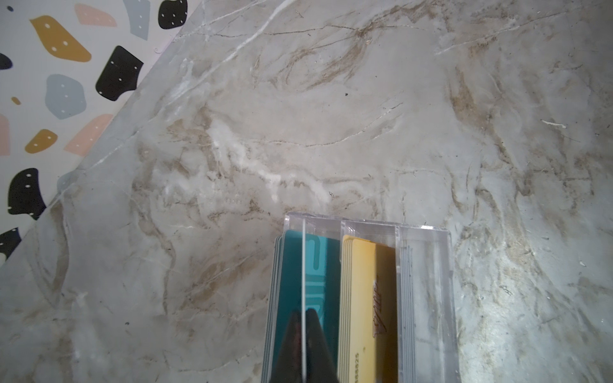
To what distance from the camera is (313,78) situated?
22.3cm

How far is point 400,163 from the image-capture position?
192 mm

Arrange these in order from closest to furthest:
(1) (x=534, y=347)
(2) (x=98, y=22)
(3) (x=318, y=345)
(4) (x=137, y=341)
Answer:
(3) (x=318, y=345), (1) (x=534, y=347), (4) (x=137, y=341), (2) (x=98, y=22)

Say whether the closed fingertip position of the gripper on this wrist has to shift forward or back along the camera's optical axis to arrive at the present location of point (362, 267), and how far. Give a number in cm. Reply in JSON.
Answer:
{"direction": "forward", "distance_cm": 3.0}

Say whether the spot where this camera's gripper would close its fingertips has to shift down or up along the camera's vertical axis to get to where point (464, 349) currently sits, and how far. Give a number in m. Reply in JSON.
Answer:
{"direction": "down", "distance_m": 0.048}

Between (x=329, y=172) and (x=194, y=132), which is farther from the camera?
(x=194, y=132)

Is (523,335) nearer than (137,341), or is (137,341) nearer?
(523,335)

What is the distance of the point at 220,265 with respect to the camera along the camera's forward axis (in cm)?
18.6

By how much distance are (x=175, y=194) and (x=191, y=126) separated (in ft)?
0.224

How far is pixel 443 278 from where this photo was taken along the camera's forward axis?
167mm

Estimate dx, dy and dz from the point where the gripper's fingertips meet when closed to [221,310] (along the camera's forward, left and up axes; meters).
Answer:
(0.083, 0.065, -0.032)

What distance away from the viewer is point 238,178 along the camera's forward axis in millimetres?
204

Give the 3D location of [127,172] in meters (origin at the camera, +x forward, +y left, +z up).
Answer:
(0.217, 0.175, 0.027)

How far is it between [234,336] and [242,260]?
0.178ft

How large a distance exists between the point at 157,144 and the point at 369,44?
9.48 inches

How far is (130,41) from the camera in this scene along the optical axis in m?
0.243

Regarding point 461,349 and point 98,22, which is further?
point 98,22

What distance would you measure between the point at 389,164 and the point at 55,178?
1.128 ft

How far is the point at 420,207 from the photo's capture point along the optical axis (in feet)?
0.596

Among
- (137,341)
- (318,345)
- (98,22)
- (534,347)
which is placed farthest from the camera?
(98,22)

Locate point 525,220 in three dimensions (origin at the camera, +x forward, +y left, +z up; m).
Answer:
(0.172, -0.177, -0.014)

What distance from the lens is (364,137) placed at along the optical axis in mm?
202

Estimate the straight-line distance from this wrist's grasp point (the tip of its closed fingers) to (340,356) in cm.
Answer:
3.5

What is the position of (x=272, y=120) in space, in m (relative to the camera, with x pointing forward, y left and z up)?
(0.216, 0.030, 0.076)

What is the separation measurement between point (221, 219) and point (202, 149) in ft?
0.234

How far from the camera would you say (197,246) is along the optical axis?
0.192 m

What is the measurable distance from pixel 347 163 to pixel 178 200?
0.531 feet
